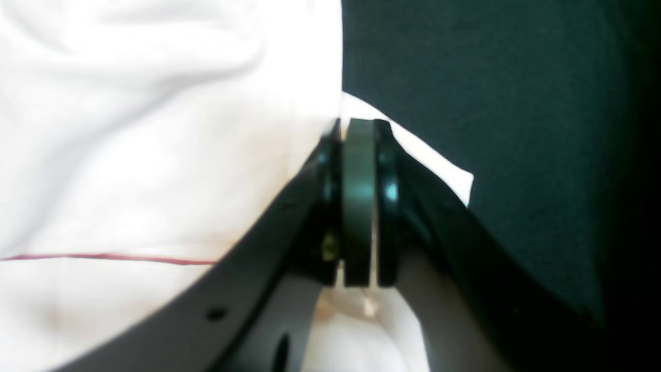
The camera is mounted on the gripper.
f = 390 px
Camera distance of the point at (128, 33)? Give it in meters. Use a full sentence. From where the picture was taken, the point at (128, 33) is about 0.138 metres away.
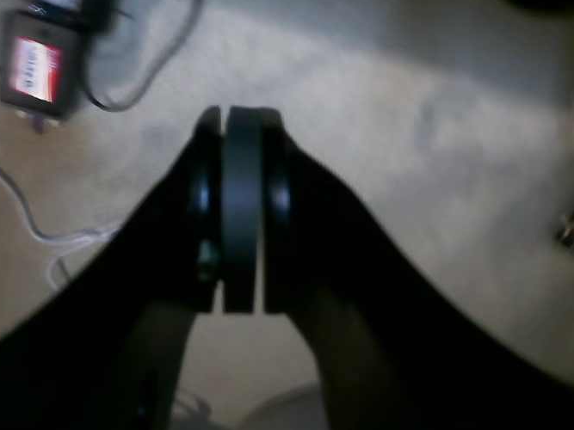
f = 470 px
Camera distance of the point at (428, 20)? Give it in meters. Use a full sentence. From where the picture was taken, the point at (428, 20) is about 0.686 metres away.
